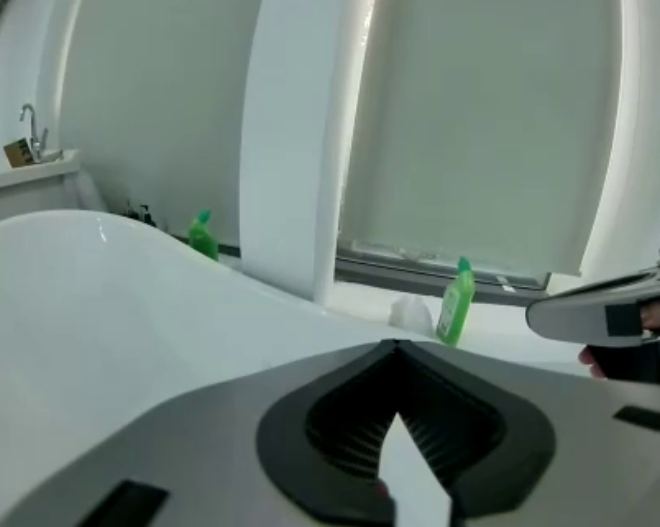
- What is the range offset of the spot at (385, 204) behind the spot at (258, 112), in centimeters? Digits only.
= 16.0
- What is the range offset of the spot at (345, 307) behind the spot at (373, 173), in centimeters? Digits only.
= 11.9
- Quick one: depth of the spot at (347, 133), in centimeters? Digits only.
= 56.7
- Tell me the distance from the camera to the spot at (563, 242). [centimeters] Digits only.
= 50.2
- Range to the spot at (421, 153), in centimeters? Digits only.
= 54.6
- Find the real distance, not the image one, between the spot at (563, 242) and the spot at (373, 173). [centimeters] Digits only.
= 58.8
